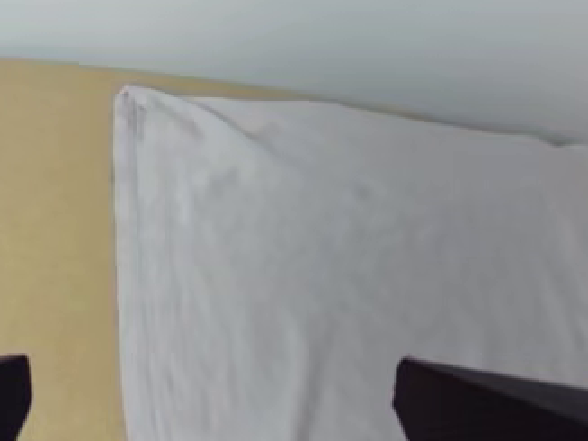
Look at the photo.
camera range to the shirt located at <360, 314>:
18.8in
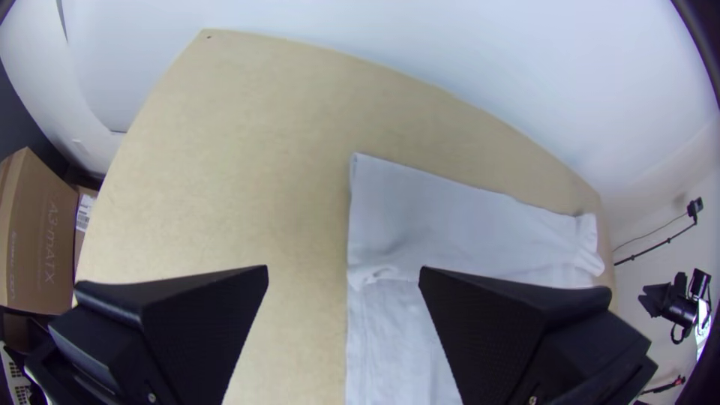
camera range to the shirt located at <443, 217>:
11.4in
